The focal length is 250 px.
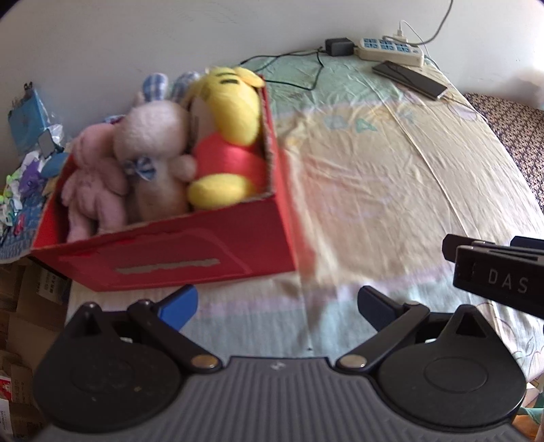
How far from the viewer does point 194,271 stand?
24.0 centimetres

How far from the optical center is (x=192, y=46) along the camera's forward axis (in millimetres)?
517

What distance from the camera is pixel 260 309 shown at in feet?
0.825

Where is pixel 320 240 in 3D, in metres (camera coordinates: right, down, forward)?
(0.045, 0.017, 0.281)

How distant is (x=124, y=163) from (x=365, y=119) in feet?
1.166

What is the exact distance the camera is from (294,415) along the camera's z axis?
0.137ft

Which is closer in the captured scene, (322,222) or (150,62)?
(322,222)

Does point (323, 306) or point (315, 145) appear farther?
point (315, 145)

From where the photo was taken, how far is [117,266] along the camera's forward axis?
215mm

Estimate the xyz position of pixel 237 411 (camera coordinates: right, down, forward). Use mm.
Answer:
(-9, 39, 42)

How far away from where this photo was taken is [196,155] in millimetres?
210

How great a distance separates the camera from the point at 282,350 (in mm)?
227

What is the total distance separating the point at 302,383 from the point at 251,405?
14 millimetres

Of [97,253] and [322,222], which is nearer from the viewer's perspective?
[97,253]

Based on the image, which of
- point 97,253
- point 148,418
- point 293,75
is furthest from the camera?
point 293,75

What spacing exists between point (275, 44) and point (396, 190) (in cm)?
52.0

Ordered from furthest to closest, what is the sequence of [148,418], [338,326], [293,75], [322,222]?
[293,75] → [322,222] → [338,326] → [148,418]

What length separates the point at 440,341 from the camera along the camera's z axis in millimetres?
61

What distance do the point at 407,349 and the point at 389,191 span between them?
0.271 m

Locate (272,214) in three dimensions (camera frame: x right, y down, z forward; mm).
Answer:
(-6, -8, 174)

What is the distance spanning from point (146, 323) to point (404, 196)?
1.005ft

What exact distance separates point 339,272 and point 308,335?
0.238 feet

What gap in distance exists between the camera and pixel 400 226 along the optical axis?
273 millimetres
